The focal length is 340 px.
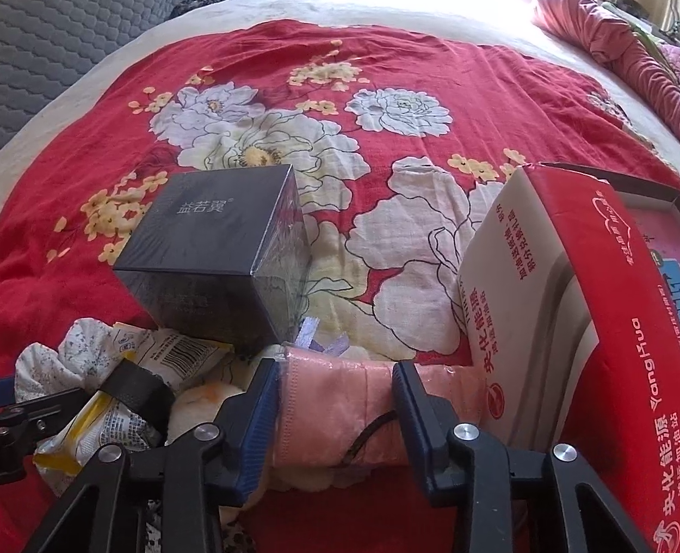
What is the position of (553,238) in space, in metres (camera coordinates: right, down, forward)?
(0.074, -0.013, 0.100)

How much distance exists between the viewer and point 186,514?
0.154ft

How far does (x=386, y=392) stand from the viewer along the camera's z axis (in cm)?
11.7

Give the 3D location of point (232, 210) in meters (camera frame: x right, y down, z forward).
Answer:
(-0.048, -0.030, 0.143)

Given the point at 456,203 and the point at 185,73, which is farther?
the point at 185,73

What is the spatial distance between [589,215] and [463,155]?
0.560 ft

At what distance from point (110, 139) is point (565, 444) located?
0.439m

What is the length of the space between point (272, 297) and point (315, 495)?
0.299 ft

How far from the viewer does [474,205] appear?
0.712 ft

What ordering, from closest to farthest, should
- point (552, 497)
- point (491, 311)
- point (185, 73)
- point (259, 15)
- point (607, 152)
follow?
point (552, 497), point (491, 311), point (607, 152), point (185, 73), point (259, 15)

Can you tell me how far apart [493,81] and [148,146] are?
42.2cm

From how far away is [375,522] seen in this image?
0.118 meters

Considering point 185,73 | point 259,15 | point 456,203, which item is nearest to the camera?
point 456,203

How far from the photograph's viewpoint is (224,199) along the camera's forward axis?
0.487 feet

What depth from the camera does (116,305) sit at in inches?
7.16

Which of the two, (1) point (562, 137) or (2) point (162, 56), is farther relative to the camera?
(2) point (162, 56)

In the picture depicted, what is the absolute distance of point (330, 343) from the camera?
0.168 metres

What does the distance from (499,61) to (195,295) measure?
1.754 feet

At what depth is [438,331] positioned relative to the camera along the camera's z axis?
6.56 inches

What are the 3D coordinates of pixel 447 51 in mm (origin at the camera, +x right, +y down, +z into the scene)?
(164, -344, 410)

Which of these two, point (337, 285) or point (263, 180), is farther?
point (337, 285)

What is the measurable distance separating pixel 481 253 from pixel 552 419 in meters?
0.084

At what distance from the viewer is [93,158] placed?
0.272m
